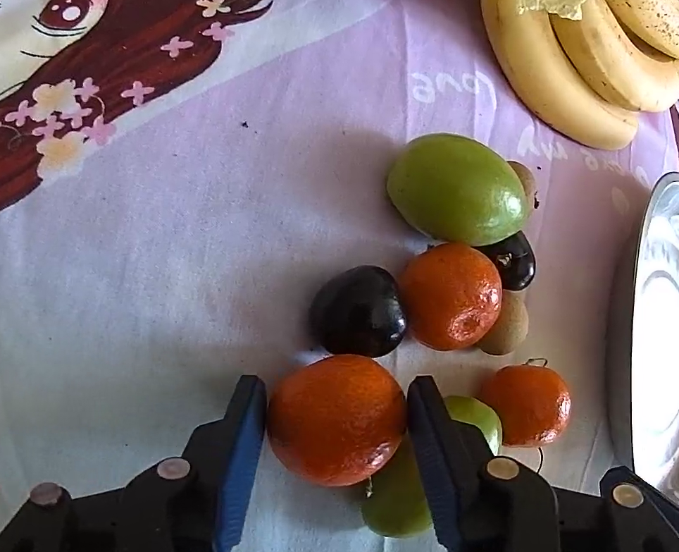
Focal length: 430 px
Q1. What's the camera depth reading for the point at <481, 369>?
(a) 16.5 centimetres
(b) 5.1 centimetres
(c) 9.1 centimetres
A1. (a) 16.5 centimetres

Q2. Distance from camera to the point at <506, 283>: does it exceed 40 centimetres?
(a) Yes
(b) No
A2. (b) No

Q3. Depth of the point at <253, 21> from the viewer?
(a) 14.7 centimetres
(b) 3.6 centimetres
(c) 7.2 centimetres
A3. (a) 14.7 centimetres

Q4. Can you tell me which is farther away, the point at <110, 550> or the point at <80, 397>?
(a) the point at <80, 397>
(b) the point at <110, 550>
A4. (a) the point at <80, 397>

